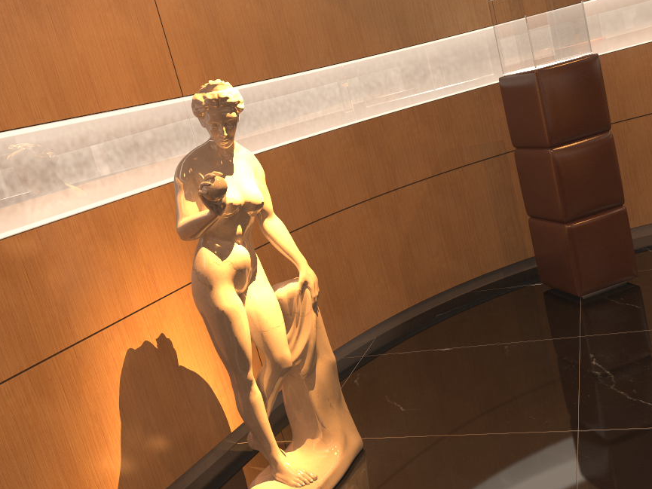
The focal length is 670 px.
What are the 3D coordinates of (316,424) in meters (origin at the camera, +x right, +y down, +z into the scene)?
(-0.05, 0.83, 3.11)

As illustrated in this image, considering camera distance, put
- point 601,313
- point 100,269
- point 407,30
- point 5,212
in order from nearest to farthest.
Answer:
point 5,212, point 100,269, point 601,313, point 407,30

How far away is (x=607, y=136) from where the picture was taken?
4.19 m

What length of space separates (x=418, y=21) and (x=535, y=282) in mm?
2044

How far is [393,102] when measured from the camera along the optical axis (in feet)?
15.0

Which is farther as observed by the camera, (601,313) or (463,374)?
(601,313)

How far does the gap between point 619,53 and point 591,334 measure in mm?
2310

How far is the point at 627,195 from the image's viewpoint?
5.14 m

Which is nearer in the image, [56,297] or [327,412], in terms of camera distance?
[56,297]

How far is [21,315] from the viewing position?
263 cm

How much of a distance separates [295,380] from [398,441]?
595 millimetres

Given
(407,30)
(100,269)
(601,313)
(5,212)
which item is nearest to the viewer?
(5,212)

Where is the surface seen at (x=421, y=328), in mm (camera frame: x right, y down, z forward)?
(653, 570, 4587)

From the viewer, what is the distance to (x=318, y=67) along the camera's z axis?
4.24 metres

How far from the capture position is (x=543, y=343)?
3.87m

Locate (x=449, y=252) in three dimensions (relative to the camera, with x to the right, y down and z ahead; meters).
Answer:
(0.90, 0.06, 4.89)

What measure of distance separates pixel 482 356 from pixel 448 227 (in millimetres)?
1227

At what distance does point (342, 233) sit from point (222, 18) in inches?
60.1

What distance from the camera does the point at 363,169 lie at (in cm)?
448

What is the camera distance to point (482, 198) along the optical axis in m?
4.95

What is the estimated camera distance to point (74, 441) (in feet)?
9.10

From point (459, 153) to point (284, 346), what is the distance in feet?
8.20

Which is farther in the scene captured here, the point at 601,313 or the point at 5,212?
the point at 601,313
